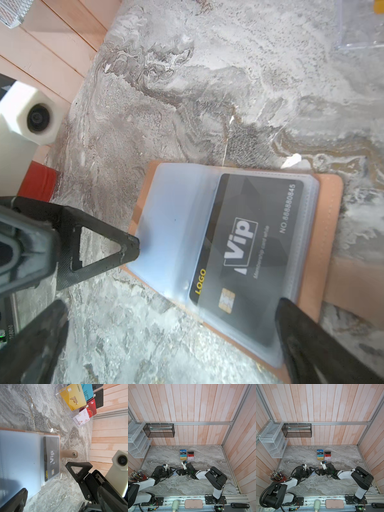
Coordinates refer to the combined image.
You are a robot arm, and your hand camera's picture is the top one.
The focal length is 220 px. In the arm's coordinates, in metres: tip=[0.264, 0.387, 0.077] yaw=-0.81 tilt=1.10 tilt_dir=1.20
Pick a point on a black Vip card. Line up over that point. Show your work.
Black Vip card: at (246, 248)
Going straight down, the gripper lands at: (223, 308)
Offset right in the picture ≈ 0.020 m
Offset up in the picture ≈ 0.031 m
Picture right, in the arm's axes = (cos(yaw), sin(yaw)) = (cos(-0.81), sin(-0.81)) = (0.689, -0.724)
Picture up, in the arm's axes = (-sin(yaw), cos(yaw)) = (0.724, 0.689)
Move = offset right × picture right + offset up × picture up = 0.020 × (0.689, -0.724) + 0.031 × (0.724, 0.689) = (0.036, 0.007) m
Target = tip + move = (0.264, 0.387) + (0.036, 0.007) = (0.300, 0.394) m
Distance to move = √(0.036² + 0.007²) = 0.037 m
Already lined up (within 0.02 m)? 0.037 ≥ 0.02, so no
